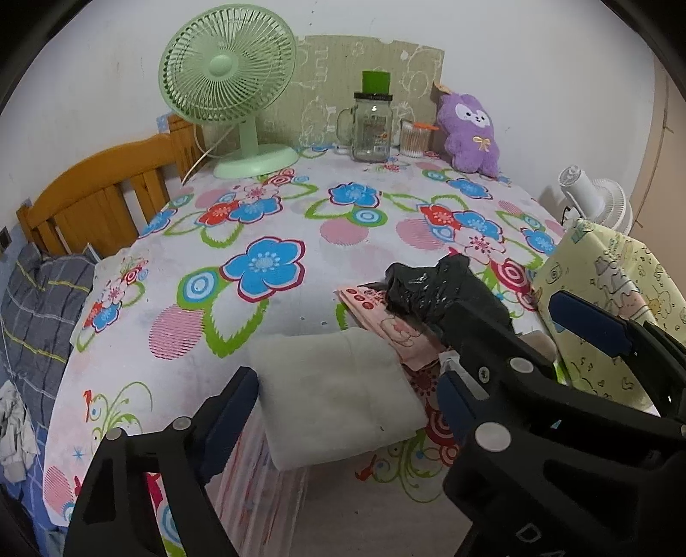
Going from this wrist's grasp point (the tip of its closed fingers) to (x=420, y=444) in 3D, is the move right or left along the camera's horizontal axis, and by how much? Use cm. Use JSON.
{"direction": "right", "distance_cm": 4.5}

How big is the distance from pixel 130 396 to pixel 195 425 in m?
0.147

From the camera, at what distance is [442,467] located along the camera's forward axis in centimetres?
12.7

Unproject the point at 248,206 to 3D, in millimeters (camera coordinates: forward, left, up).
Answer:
(329, 134, 128)

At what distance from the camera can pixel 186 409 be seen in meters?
0.145

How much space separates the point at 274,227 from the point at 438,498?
298 millimetres

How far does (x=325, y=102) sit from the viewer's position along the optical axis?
0.469 m

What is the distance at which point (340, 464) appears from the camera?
0.131 metres

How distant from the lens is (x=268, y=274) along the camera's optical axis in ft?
0.773

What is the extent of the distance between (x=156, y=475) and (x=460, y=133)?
67.0 centimetres

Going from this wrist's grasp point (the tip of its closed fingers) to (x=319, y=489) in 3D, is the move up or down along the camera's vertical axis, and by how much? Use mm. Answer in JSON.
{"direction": "down", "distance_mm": 71}

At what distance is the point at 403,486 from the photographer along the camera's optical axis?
12.0cm

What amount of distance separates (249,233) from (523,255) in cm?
33.2

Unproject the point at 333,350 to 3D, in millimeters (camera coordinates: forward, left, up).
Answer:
(138, 6, -27)

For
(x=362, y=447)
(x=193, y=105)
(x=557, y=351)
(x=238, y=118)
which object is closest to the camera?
(x=362, y=447)

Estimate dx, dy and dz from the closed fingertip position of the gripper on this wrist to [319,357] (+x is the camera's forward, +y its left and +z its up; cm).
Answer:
(0.1, 1.3, 0.5)

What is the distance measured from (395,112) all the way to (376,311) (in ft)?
1.804

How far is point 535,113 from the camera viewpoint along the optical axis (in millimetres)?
455

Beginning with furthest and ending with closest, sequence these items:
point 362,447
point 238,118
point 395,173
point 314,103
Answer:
point 314,103 → point 395,173 → point 238,118 → point 362,447

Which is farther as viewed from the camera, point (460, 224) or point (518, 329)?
point (460, 224)

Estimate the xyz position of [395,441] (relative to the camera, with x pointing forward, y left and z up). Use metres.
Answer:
(0.125, -0.026, -0.076)

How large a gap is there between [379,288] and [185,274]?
0.193 metres

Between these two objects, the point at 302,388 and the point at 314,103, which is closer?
the point at 302,388

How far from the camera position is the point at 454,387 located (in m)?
0.083

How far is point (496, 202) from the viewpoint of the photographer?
0.373m

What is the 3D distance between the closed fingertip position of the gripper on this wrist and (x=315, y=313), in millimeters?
82
